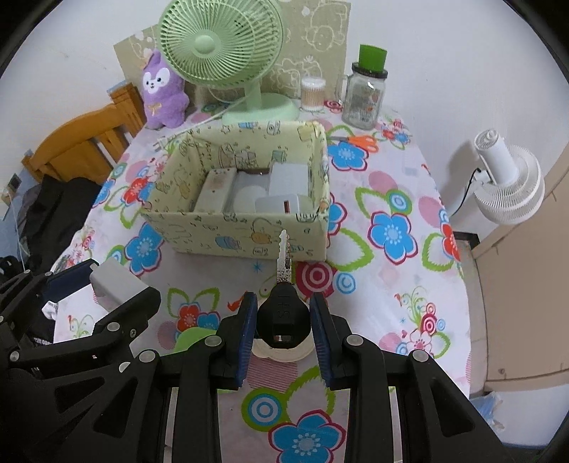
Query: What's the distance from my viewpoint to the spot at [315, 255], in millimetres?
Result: 246 mm
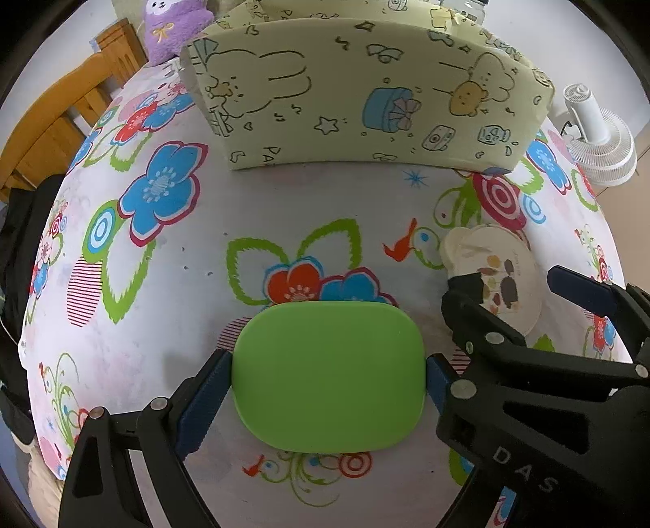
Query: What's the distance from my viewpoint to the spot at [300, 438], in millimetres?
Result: 98 mm
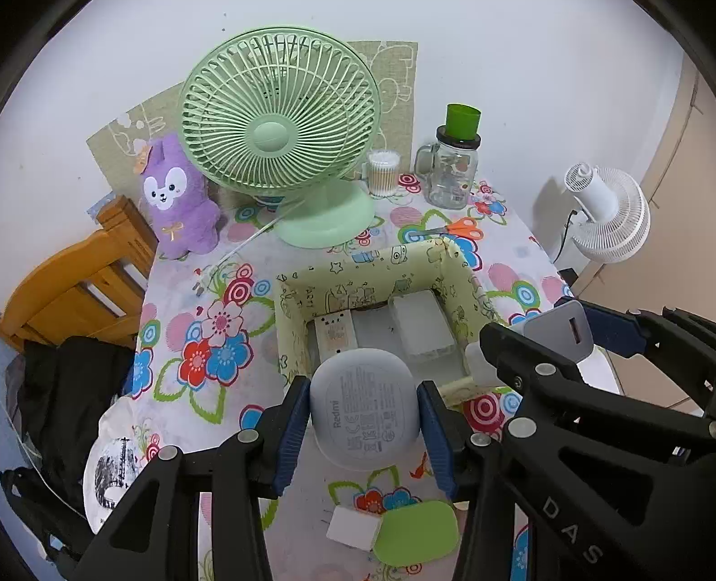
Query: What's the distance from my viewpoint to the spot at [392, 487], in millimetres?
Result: 238 mm
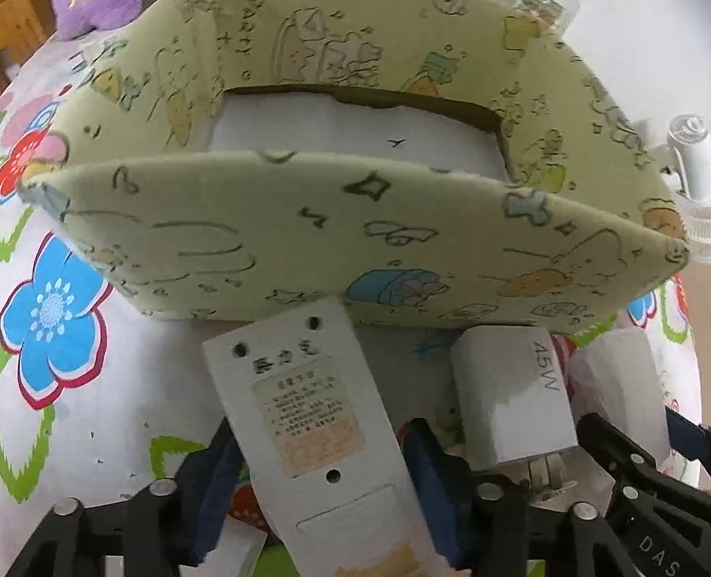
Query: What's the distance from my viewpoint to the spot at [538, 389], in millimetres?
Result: 125 mm
